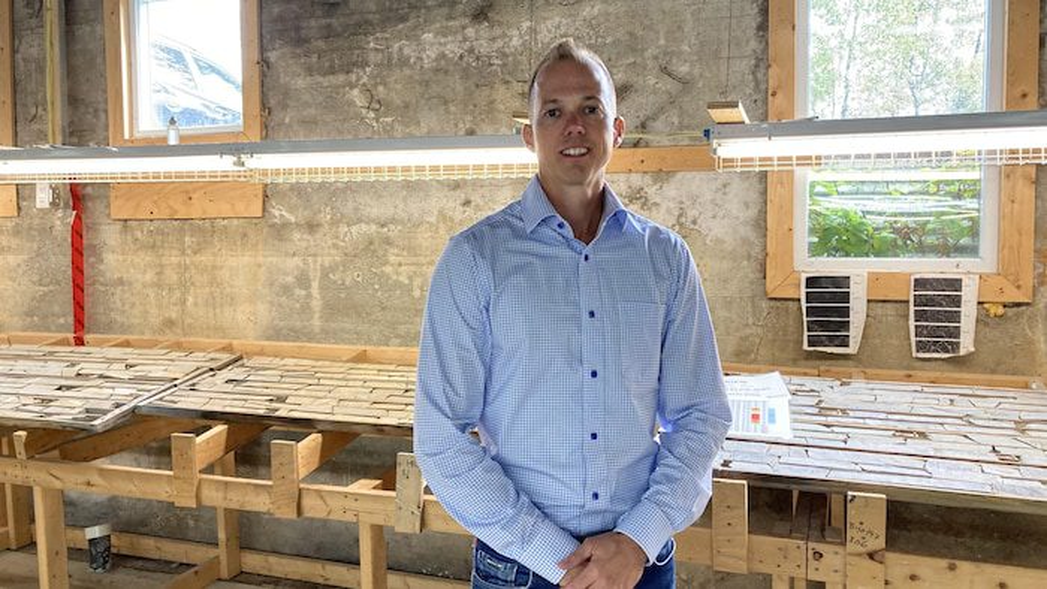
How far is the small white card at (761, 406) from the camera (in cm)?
257.8
